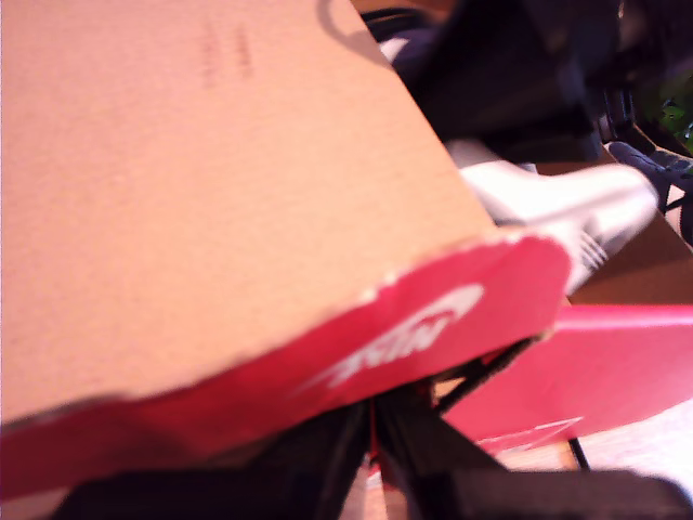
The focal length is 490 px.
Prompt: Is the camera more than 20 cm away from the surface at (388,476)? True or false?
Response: false

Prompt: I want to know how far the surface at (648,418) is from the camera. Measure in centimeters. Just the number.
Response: 30

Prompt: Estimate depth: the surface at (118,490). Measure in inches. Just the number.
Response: 2

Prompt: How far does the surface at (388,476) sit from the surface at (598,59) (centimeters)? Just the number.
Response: 12

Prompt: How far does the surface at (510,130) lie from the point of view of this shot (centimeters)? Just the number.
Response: 16

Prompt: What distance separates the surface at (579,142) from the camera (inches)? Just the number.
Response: 7

